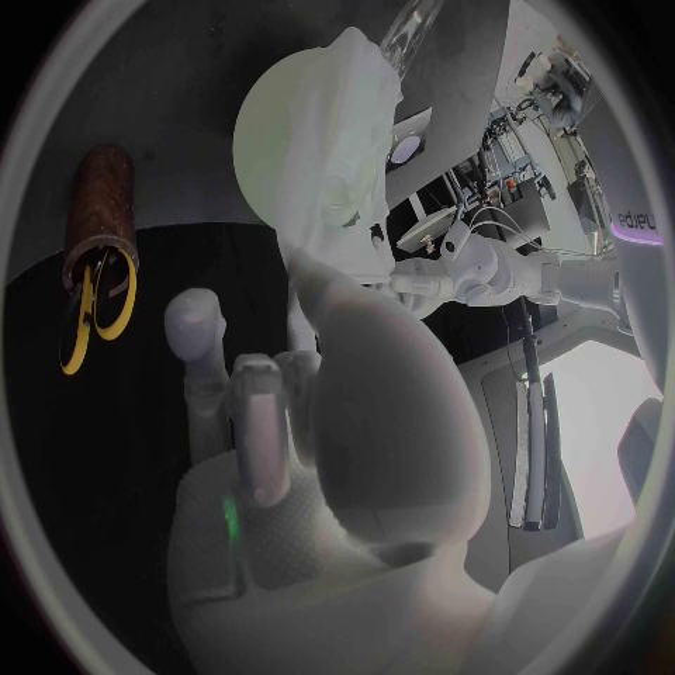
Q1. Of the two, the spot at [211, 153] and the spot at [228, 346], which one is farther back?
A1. The spot at [228, 346].

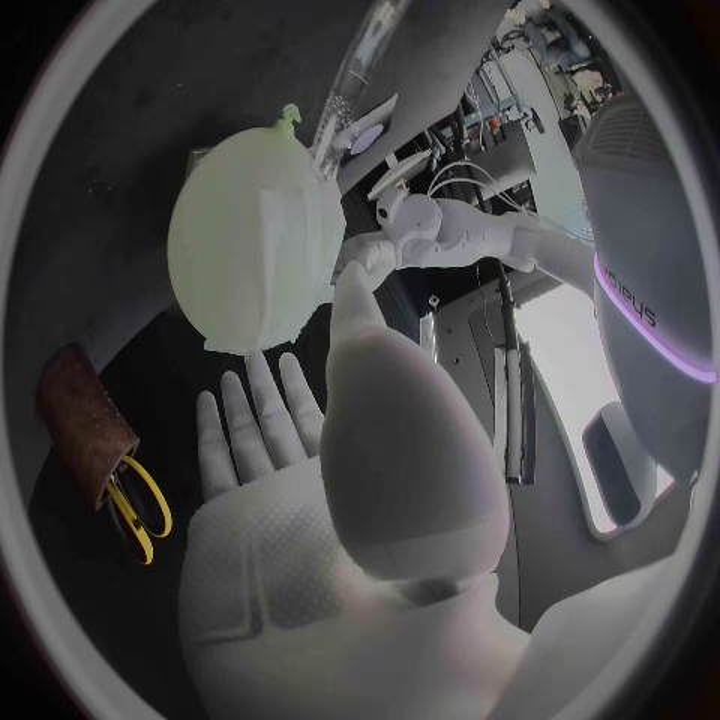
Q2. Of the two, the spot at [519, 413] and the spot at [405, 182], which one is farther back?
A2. The spot at [405, 182].

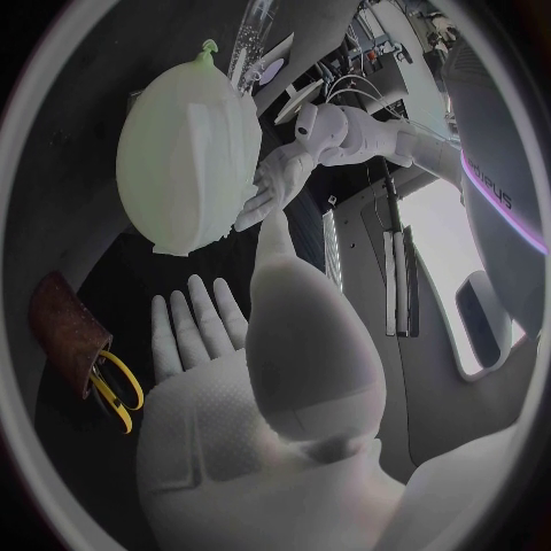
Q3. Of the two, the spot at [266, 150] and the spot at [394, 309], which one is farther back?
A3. The spot at [266, 150].

